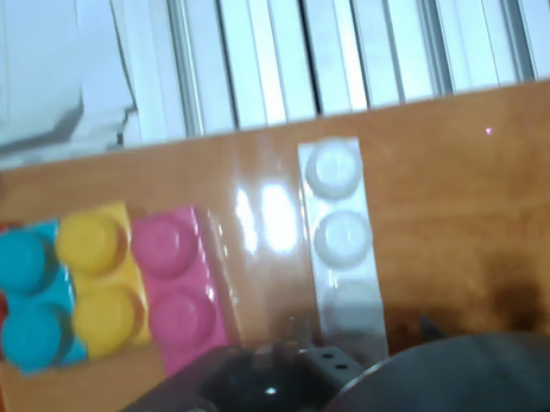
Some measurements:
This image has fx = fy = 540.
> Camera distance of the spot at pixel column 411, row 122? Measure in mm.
290
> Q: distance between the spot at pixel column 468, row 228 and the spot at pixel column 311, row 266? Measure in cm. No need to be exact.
8
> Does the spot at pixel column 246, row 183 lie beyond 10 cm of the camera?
Yes.
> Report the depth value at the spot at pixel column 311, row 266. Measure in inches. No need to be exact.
11
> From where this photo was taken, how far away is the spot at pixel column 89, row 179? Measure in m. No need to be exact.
0.29
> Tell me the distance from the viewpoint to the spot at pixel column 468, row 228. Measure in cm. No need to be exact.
28
